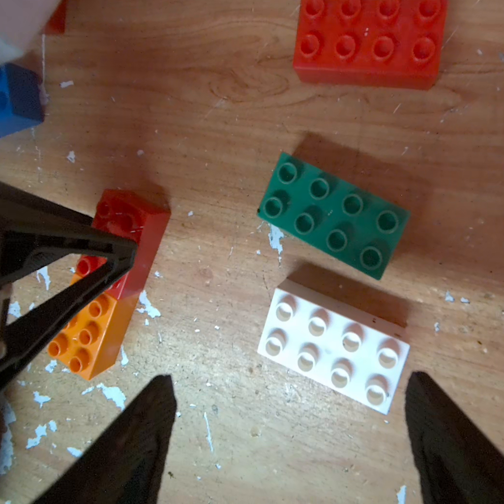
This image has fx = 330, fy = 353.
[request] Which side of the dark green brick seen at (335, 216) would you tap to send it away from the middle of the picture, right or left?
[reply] Left.
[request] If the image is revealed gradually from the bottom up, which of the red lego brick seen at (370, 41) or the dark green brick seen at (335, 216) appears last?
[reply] The red lego brick.
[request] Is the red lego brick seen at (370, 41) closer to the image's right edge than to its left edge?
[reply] Yes.
